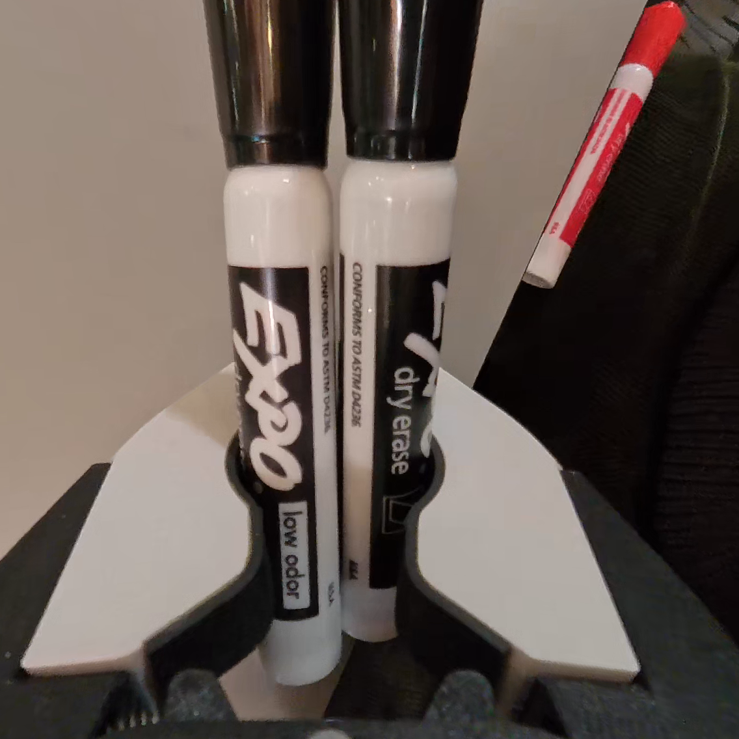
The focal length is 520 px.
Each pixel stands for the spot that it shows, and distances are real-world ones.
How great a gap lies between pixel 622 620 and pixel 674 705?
0.035 ft

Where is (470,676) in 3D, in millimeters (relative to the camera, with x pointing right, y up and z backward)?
(11, -35, -59)

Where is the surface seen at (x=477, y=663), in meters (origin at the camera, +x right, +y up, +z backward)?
(0.013, -0.038, -0.065)

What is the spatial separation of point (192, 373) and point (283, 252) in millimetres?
76

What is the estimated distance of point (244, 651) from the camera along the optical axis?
0.240 feet

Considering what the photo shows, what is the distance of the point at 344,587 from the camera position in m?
0.102

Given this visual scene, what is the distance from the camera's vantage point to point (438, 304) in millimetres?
84

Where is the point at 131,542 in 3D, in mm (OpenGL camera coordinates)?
(-36, -26, -74)

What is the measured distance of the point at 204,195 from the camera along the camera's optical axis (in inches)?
5.68

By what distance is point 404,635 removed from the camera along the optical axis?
7.5cm

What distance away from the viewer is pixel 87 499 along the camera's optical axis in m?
0.081

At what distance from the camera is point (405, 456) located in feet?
0.296

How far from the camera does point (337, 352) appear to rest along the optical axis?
0.089 meters

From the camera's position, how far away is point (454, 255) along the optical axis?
15.9cm
